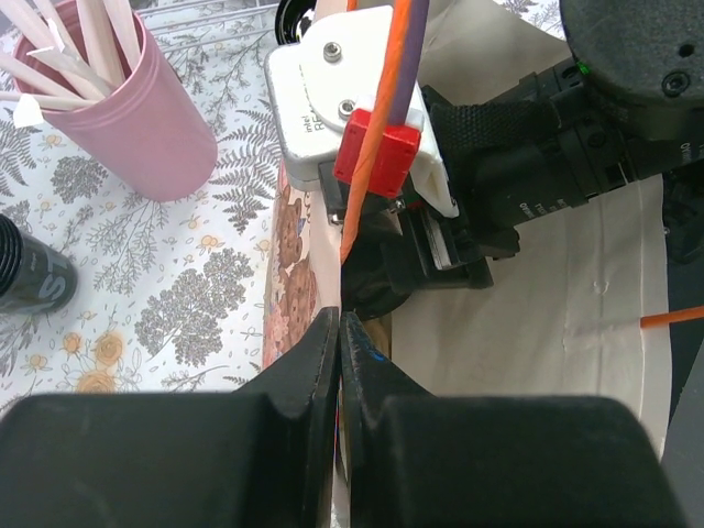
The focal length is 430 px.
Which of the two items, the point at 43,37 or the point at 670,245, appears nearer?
the point at 43,37

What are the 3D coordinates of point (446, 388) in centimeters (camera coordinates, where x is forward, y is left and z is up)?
(35.0, -8.3, -9.8)

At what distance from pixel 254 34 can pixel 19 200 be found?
32.1 cm

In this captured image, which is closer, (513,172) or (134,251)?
(513,172)

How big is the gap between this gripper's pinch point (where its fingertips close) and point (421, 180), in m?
0.056

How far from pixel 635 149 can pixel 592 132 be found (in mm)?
17

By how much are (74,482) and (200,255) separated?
1.400ft

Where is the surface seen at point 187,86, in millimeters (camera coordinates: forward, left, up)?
(489, 178, 207)

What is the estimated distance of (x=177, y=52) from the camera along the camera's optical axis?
0.502 m

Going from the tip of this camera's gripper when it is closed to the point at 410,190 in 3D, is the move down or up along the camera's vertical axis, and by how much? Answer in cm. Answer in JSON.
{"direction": "up", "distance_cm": 4.8}

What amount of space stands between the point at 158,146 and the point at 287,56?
29.1cm

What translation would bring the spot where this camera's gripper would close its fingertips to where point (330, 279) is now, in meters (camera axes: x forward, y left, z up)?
(0.000, 0.003, 0.014)

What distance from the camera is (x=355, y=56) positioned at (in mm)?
129

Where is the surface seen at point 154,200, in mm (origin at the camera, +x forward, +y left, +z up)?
(453, 199, 71)

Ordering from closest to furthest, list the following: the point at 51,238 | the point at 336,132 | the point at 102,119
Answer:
the point at 336,132 → the point at 102,119 → the point at 51,238

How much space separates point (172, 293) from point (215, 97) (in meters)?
0.225

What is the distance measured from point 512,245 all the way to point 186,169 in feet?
1.087

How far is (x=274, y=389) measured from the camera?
3.15 inches

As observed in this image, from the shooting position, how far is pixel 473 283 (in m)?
0.214

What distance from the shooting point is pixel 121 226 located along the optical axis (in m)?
0.449

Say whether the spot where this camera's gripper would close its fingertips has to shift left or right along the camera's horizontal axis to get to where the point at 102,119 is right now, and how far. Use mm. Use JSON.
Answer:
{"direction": "left", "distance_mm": 179}

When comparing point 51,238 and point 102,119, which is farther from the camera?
point 51,238

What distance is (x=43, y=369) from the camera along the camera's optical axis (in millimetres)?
416

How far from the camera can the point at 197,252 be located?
0.437 m

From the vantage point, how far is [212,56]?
0.497 m

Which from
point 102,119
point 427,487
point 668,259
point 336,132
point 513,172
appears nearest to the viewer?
point 427,487

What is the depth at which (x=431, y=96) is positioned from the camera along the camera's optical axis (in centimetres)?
18.5
